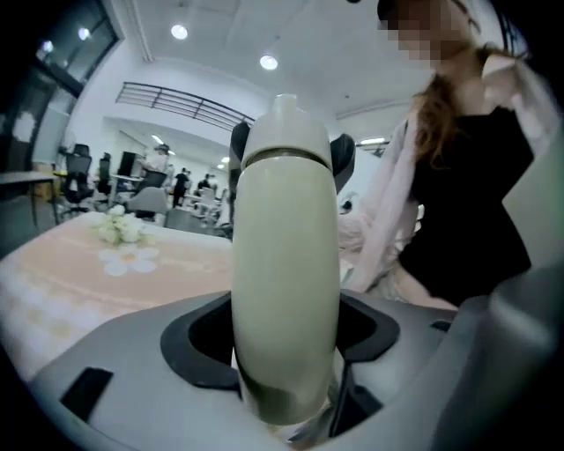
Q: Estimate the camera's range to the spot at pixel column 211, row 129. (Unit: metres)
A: about 3.294 metres
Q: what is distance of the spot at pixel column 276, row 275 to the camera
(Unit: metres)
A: about 0.070 metres
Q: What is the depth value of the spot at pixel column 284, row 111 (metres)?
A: about 0.093 metres
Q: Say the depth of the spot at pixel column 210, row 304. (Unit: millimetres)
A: about 71 millimetres
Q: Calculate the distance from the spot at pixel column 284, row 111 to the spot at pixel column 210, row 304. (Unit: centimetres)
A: about 15.6 centimetres
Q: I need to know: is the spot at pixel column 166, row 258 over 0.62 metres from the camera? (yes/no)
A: no
